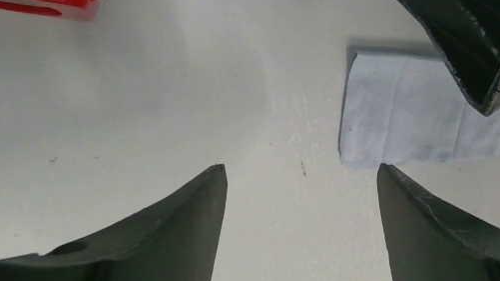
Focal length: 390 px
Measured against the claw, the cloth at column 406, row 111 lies right.
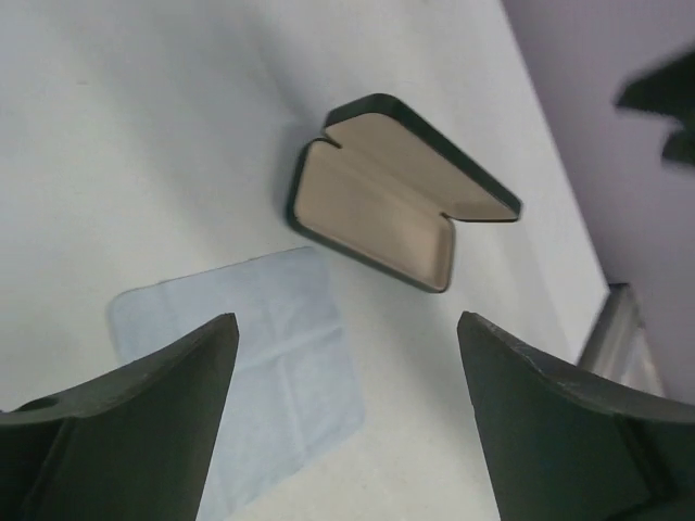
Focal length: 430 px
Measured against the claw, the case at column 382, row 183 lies right.
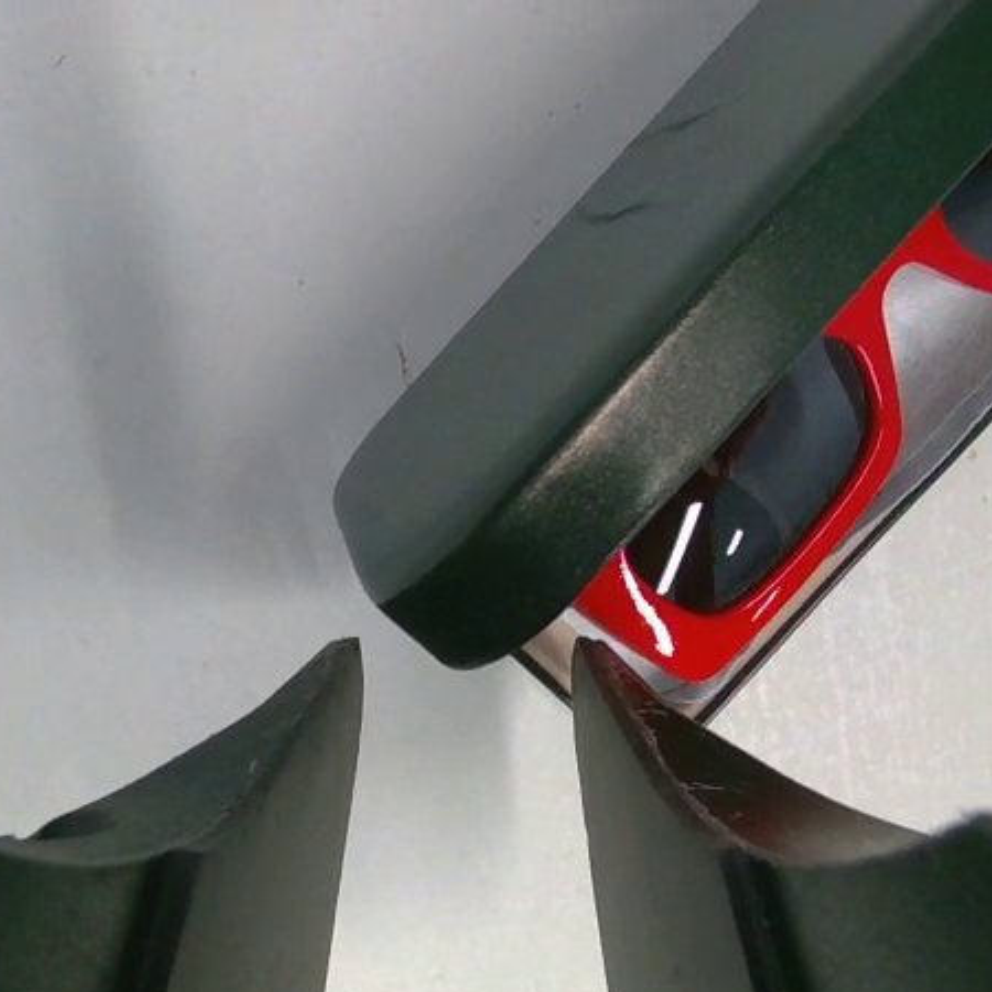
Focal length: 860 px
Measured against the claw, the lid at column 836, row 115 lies right.
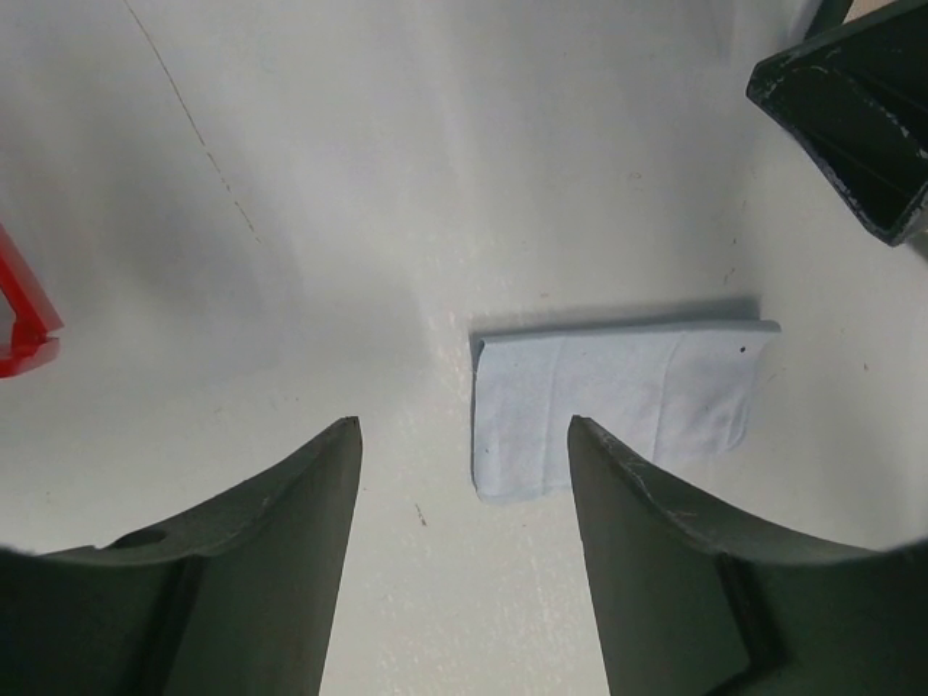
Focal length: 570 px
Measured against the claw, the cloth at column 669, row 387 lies right.
